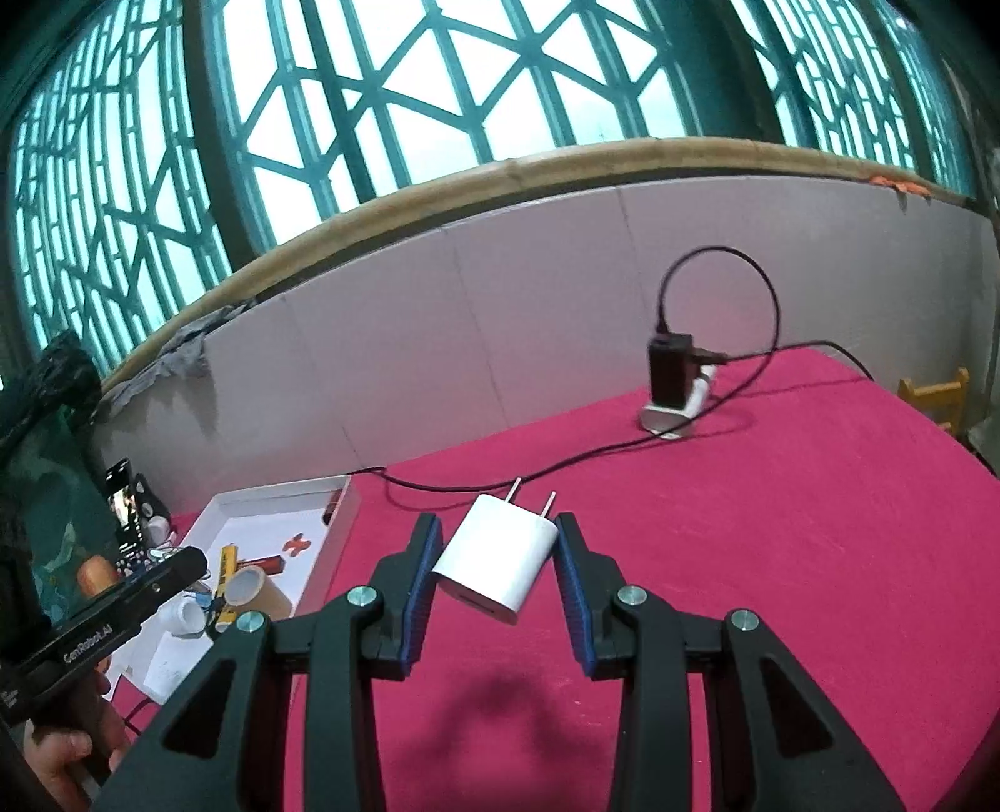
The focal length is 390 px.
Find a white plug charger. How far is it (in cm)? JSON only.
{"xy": [491, 562], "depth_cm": 9.9}
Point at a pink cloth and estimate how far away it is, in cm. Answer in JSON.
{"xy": [817, 506], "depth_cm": 22.4}
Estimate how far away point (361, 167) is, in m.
0.45
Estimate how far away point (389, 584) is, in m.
0.08
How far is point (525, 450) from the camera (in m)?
0.42
